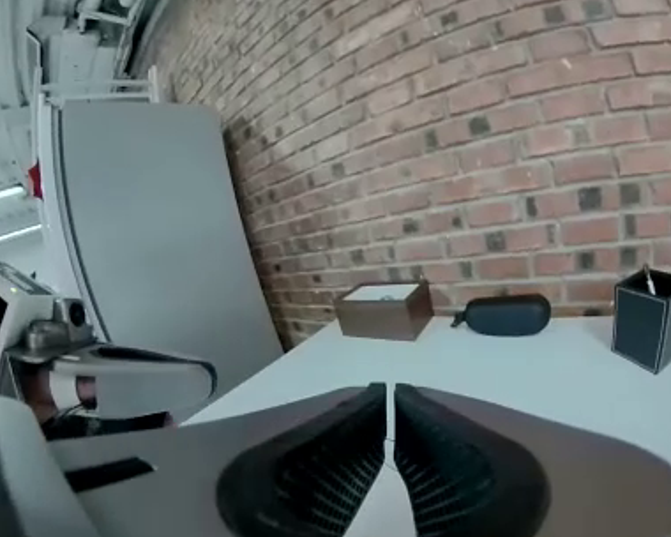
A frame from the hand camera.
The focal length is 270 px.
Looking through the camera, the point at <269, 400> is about 493 mm away.
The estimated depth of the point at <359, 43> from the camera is 517 mm.
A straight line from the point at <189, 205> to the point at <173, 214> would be 56 mm long.
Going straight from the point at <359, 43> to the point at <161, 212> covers 680 mm.
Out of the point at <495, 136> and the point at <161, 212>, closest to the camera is the point at <495, 136>.
